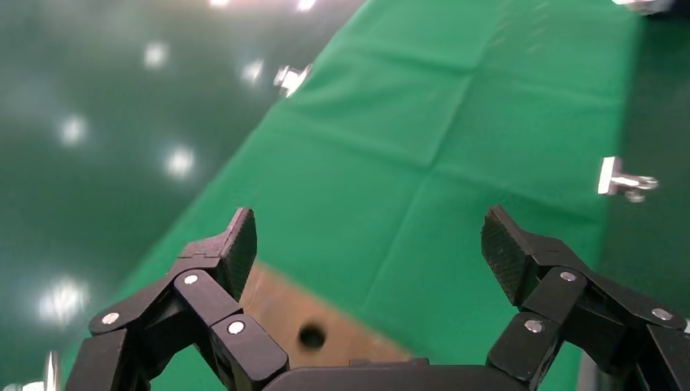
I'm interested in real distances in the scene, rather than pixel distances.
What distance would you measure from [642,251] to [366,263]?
319mm

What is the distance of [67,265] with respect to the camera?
0.468m

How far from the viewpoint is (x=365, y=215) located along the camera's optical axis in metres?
0.461

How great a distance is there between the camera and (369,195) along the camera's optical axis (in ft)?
1.560

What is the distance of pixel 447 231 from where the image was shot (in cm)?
43.9

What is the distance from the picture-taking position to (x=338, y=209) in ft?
1.536

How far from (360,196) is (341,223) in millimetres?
47

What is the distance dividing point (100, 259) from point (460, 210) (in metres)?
0.479

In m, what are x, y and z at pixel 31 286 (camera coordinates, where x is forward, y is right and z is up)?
(0.455, -0.408, -0.112)

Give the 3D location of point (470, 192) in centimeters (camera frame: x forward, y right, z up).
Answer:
(46.3, 16.3, 0.9)

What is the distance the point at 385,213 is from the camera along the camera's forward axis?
46.1cm

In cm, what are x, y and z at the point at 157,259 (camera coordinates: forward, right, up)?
(46.6, -24.9, -7.9)

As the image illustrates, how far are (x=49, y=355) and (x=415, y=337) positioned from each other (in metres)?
0.425

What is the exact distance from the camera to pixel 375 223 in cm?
45.4

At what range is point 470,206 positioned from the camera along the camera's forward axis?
45.3 cm

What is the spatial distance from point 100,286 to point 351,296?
32.5 cm

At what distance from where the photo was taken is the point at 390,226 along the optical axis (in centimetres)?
45.0

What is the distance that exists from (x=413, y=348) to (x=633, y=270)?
0.265 metres
